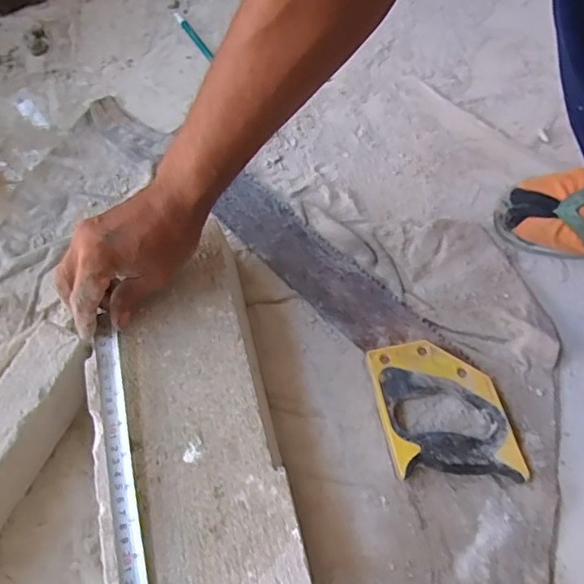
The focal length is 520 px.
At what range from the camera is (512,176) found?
597 millimetres

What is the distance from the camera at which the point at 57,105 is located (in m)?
0.67

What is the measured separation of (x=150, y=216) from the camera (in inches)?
15.98

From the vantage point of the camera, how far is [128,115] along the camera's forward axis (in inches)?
25.55

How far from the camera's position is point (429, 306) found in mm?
537

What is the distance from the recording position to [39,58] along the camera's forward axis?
0.69 metres

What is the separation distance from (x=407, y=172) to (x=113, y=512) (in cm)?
46.2

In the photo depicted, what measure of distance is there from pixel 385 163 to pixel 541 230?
18.8 cm

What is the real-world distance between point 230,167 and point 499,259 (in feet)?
1.04

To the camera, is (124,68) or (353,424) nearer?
(353,424)

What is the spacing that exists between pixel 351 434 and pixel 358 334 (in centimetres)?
9.8

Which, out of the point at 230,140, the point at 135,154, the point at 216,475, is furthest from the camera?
the point at 135,154

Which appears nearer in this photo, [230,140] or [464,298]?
[230,140]

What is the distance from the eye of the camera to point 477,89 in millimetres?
645

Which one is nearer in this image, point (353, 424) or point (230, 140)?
point (230, 140)

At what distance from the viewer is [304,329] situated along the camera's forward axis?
534mm

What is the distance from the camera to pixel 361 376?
1.683ft

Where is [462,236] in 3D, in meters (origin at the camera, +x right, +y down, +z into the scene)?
(0.184, -0.060, 0.559)

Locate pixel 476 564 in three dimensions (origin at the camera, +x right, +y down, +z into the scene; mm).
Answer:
(161, 238, 452)

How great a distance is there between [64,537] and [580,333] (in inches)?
20.95

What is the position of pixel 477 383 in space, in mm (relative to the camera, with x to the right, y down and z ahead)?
(174, 86, 487)

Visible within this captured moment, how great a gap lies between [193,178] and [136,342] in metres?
0.17

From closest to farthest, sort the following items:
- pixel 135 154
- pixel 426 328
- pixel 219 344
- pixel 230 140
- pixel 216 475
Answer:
pixel 230 140, pixel 216 475, pixel 219 344, pixel 426 328, pixel 135 154
